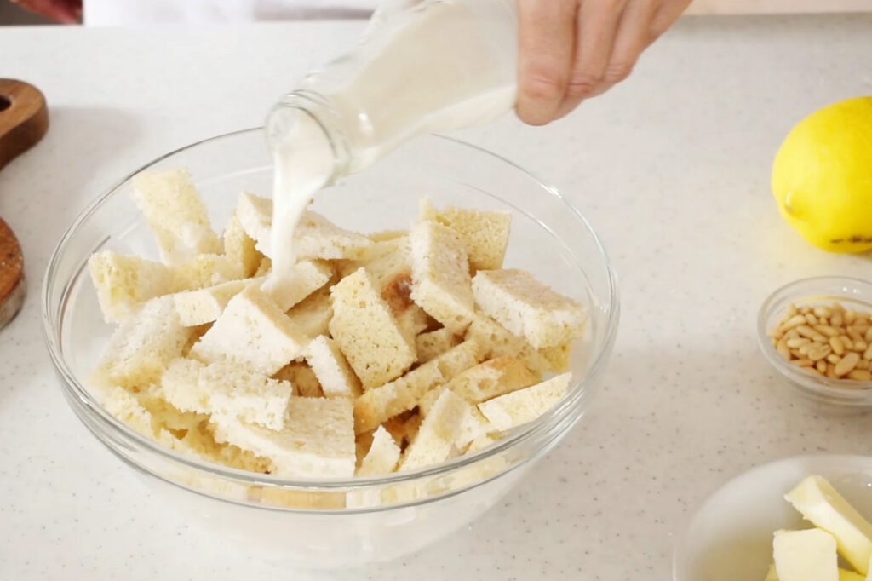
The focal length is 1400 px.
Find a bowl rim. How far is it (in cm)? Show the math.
Location: (324, 484)
Edge pixels: (49, 349), (608, 358)
Apparent span = √((608 − 49)² + (358 − 349)²) = 559 px
Real span ≈ 23.1 cm
Distance from the camera = focal length × real span / apparent span = 1400 × 23.1 / 559 = 57.9 cm
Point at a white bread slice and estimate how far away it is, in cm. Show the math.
Location: (299, 439)
Edge pixels: (215, 434), (353, 440)
Apparent span = √((353 − 215)² + (440 − 434)²) = 138 px
Real span ≈ 5.8 cm
Distance from the camera = focal length × real span / apparent span = 1400 × 5.8 / 138 = 58.8 cm
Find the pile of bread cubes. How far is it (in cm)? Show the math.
Location: (326, 336)
Edge pixels: (106, 319), (567, 351)
Apparent span = √((567 − 106)² + (351 − 319)²) = 462 px
Real span ≈ 21.5 cm
Distance from the camera = focal length × real span / apparent span = 1400 × 21.5 / 462 = 65.2 cm
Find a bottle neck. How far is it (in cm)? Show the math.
Location: (306, 122)
Edge pixels: (276, 104), (351, 155)
Apparent span = √((351 − 276)² + (155 − 104)²) = 91 px
Real span ≈ 3.6 cm
Distance from the camera = focal length × real span / apparent span = 1400 × 3.6 / 91 = 55.4 cm
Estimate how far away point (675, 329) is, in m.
0.772
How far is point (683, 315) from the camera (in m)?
0.781
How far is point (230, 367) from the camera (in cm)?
62.5
